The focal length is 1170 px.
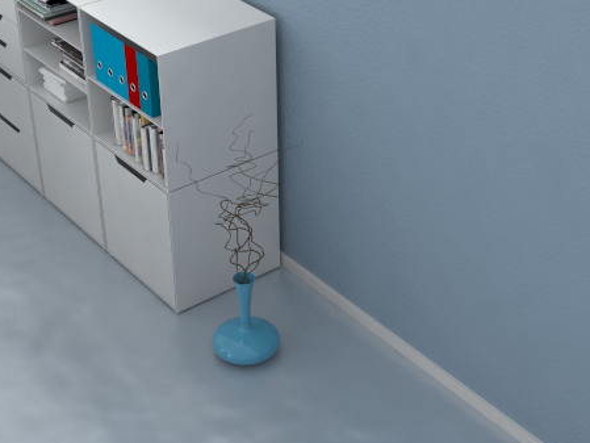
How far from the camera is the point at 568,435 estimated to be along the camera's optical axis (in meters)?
3.91

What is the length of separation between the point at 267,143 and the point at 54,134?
42.0 inches

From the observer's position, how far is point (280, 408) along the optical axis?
168 inches

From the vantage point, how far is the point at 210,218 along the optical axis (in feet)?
15.1

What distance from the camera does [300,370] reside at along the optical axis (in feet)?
14.5

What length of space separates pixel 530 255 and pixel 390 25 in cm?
89

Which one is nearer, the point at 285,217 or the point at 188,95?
the point at 188,95

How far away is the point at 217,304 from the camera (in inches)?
188

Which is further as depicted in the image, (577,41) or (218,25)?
(218,25)

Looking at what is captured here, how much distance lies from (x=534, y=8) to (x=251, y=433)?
1.79 metres

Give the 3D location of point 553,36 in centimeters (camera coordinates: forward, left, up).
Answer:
(333, -74, 53)

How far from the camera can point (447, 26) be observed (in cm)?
367

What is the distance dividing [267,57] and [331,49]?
0.32 m

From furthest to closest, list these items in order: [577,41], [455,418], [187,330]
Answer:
[187,330]
[455,418]
[577,41]

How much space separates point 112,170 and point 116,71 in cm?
48

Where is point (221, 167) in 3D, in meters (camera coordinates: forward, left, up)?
(4.53, 0.29, 0.21)

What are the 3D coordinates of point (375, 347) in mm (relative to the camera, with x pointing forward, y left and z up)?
(4537, -311, -490)

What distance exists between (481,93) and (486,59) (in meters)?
0.12

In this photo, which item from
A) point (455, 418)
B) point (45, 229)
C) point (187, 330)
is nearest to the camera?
point (455, 418)

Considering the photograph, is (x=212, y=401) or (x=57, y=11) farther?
(x=57, y=11)

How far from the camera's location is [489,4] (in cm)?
349

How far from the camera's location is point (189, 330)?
4.64 m

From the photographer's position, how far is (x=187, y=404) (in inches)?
168
